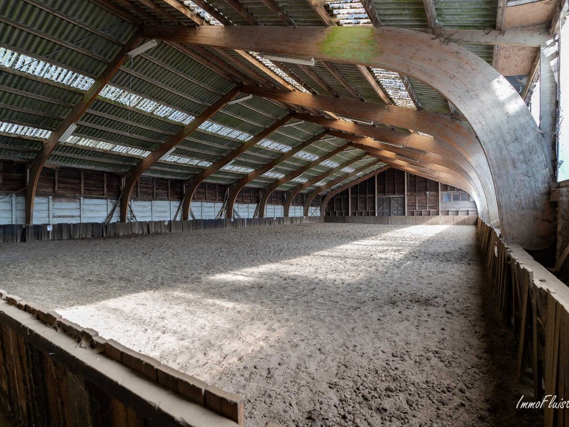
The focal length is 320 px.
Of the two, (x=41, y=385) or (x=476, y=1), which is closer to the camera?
(x=41, y=385)

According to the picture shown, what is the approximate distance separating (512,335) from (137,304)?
6.71 m

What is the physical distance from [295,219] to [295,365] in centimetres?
3579

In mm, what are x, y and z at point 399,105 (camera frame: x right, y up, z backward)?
(5066, 4722, -13843)

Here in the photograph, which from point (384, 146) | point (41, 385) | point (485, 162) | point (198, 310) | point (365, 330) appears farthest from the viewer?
point (384, 146)

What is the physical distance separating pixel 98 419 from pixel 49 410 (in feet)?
3.61

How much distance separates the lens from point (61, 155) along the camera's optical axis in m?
18.8

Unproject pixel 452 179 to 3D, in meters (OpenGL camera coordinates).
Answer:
(16.73, 3.37, -31.27)

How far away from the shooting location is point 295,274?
381 inches

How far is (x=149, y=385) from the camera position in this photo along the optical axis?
2003mm

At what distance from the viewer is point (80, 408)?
8.24 ft

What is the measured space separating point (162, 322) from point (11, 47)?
494 inches

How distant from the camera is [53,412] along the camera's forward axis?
292 centimetres

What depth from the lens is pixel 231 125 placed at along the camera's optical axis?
21.7m

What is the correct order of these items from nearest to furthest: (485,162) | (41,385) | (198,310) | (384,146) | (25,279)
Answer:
(41,385)
(198,310)
(25,279)
(485,162)
(384,146)

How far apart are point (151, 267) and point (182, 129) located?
39.1 feet

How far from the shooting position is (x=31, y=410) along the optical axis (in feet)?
10.8

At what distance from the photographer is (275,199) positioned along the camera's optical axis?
38.4 meters

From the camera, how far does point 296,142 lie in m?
27.0

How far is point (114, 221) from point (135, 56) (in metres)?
12.5

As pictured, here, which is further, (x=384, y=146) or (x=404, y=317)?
(x=384, y=146)

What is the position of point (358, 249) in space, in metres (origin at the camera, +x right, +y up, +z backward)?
(3.61, -1.74, -15.49)
